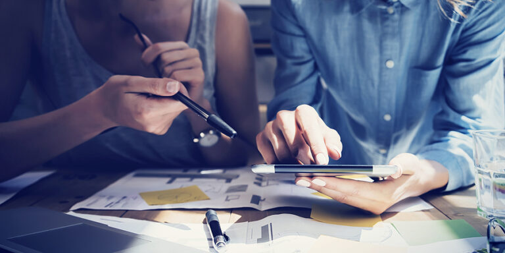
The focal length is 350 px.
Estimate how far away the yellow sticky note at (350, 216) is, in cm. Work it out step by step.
Edges: (310, 212), (382, 220)
Actual size ≈ 10.1 cm
Size in the image = √((382 - 310)² + (220 - 212)²) = 72 px
Distance from the camera = focal length × actual size / size in the image = 350 × 10.1 / 72 = 49.1 cm
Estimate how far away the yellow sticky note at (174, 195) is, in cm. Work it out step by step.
Edges: (143, 199), (204, 192)
Actual size ≈ 10.4 cm
Size in the image = √((204 - 143)² + (199 - 192)²) = 61 px
Distance from the camera = focal length × actual size / size in the image = 350 × 10.4 / 61 = 59.7 cm
